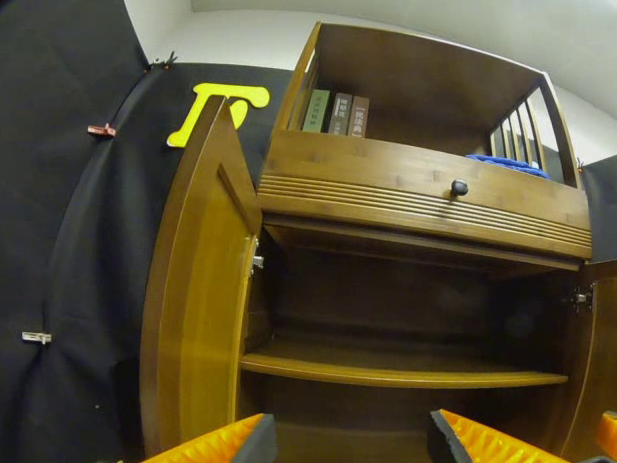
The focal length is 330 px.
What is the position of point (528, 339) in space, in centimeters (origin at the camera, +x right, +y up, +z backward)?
(45.5, -24.7, -51.4)

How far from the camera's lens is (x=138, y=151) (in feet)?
2.948

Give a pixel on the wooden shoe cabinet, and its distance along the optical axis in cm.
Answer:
(413,191), 43.4 cm

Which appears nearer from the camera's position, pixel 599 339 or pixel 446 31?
pixel 599 339

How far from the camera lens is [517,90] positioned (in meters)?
0.662

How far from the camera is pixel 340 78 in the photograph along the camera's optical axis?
2.665 feet

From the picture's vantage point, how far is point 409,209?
0.424m

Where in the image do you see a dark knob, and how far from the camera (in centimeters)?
(458, 189), 41.9 centimeters

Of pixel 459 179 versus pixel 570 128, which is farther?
pixel 570 128

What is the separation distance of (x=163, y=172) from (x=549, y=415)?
1.176 m

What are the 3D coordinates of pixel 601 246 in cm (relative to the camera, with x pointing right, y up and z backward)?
(108.2, -2.5, -82.2)

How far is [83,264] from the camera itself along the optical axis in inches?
30.10

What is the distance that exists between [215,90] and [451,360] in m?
1.183

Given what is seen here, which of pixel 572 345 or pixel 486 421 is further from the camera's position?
pixel 486 421

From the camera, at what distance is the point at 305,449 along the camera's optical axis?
1.908 feet

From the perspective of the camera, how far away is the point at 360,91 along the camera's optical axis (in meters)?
0.849

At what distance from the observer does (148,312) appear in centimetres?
14.6

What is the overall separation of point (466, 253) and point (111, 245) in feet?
2.924

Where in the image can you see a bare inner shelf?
[398, 369]

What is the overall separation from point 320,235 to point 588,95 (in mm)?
2203
